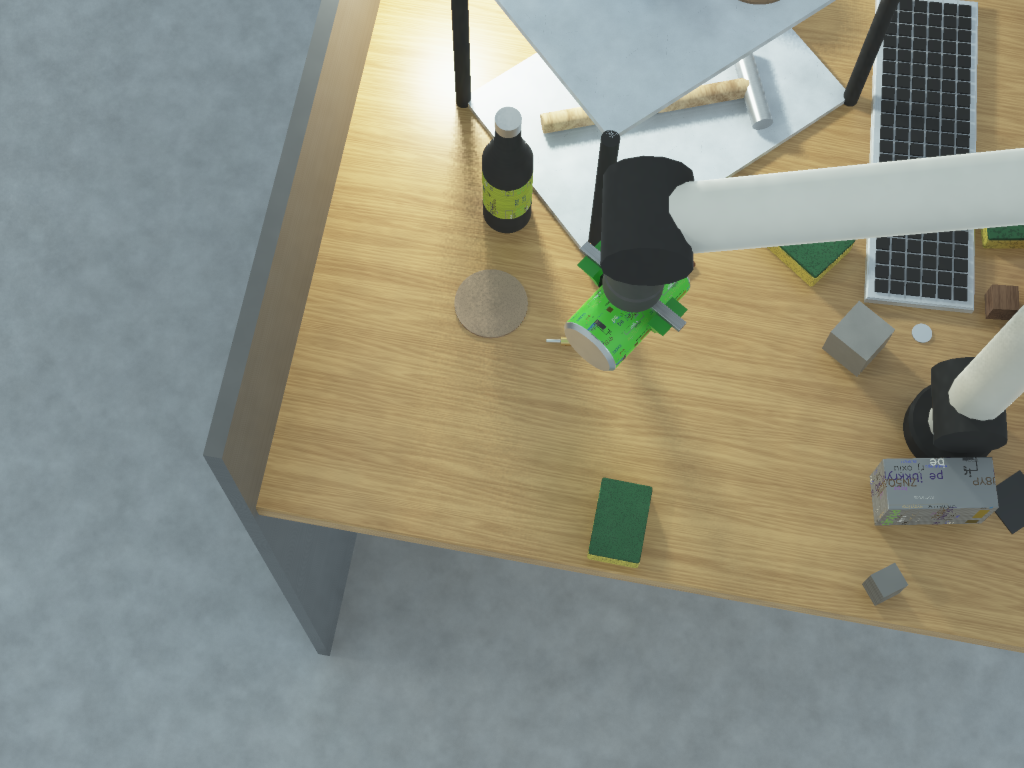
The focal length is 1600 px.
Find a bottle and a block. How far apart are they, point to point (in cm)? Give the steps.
Bottle: pixel (507, 175), depth: about 183.0 cm
Block: pixel (884, 584), depth: about 177.6 cm
Difference across the image: about 62.2 cm
Depth difference = 183.0 - 177.6 = 5.4 cm
Straight-line distance = sqrt(difference across the image^2 + depth difference^2) = sqrt(62.2^2 + 5.4^2) = 62.4 cm
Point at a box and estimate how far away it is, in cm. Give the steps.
Pixel: (933, 491)
Edges: (871, 492), (996, 489)
Size in the image = sqrt((996 - 871)^2 + (492 - 489)^2) = 125 px
True size: about 13.6 cm
Depth = focal length * true size / size in the image = 1600 * 13.6 / 125 = 174.1 cm
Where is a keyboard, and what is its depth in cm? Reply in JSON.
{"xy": [924, 125], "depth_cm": 200.8}
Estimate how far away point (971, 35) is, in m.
2.053
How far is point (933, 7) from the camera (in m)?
2.063
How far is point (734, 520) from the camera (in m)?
1.846
